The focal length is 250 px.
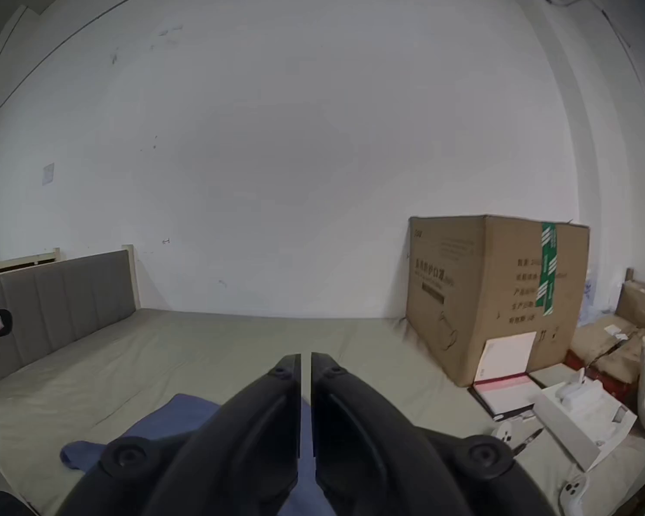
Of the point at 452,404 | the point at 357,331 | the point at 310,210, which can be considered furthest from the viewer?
the point at 310,210

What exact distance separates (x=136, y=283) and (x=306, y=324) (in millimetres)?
1023

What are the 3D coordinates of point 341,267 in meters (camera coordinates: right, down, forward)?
(0.091, 0.045, 1.170)

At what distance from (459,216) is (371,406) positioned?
0.739 metres

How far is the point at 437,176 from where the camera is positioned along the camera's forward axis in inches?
43.17

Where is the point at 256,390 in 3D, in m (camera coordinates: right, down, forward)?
(-0.022, 0.047, 0.076)

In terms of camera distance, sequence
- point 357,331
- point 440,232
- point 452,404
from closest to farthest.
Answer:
1. point 452,404
2. point 440,232
3. point 357,331

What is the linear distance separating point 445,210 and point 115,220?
1.850 meters

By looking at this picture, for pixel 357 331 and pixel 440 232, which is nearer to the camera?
pixel 440 232

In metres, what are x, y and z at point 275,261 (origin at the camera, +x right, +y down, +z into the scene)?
(-0.226, 0.017, 1.163)

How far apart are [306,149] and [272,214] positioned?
35.1 cm

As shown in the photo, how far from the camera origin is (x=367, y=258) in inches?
45.89

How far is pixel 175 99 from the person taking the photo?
3.372 ft

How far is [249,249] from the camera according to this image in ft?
3.785

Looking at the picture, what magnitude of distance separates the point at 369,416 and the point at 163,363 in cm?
88.2

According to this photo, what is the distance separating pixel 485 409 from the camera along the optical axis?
47.6cm

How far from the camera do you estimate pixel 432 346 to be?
2.733 feet

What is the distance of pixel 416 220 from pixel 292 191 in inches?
23.13

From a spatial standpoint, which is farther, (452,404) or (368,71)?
(368,71)

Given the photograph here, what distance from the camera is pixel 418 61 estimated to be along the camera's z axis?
3.284 ft

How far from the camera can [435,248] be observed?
2.800 feet

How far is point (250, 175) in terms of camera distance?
110.4cm
